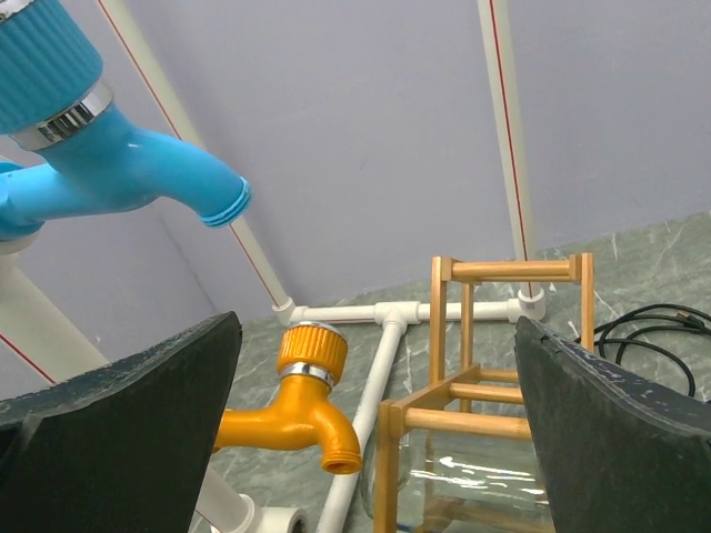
<question>One person says the blue tap at pixel [12, 61] is left of the orange tap at pixel [300, 422] in the camera view; another says right. Which word did the correct person use: right or left?</question>
<answer>Left.</answer>
<question>False or true: from the camera, it is false that the blue tap at pixel [12, 61] is left of the orange tap at pixel [300, 422]?</question>
<answer>False.</answer>
